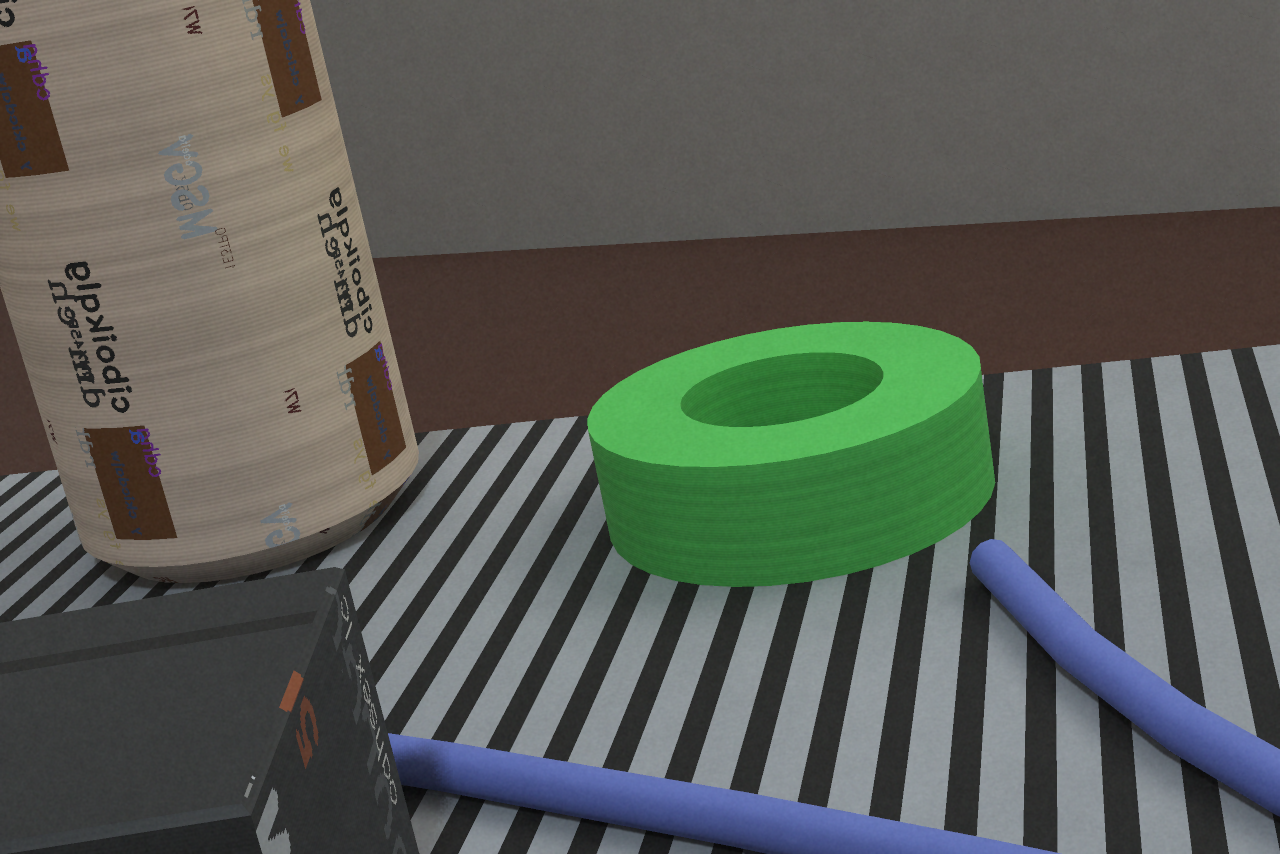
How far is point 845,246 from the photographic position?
3.199m

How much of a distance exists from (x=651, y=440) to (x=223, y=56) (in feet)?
0.286

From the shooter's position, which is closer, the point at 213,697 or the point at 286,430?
the point at 213,697

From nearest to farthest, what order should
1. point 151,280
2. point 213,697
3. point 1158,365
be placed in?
point 213,697, point 151,280, point 1158,365

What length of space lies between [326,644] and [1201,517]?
13.5 centimetres

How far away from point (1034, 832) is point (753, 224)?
320.8 cm

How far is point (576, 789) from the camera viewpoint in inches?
8.29

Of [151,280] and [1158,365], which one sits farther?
[1158,365]

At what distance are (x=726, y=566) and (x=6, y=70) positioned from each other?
0.129 m

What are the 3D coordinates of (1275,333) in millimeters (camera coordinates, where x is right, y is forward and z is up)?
(840, 2411, 124)

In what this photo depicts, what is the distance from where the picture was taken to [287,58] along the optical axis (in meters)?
0.286

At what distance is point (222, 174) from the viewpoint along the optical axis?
27.9cm

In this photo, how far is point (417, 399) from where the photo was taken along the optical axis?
282.5cm

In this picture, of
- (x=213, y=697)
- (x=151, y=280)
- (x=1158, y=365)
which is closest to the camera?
(x=213, y=697)

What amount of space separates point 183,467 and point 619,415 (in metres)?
0.070

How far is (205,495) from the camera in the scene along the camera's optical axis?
0.959 ft

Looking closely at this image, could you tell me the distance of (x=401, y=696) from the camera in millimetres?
252

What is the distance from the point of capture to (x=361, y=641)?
0.197 metres

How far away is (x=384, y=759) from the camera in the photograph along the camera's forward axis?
0.199m

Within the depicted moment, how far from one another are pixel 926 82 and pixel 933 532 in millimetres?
2955

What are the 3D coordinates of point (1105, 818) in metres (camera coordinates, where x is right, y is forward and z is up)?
(0.050, 0.195, -0.042)

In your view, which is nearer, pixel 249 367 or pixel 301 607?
pixel 301 607

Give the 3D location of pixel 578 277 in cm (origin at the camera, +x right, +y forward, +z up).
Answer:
(-11.2, 333.5, 27.3)
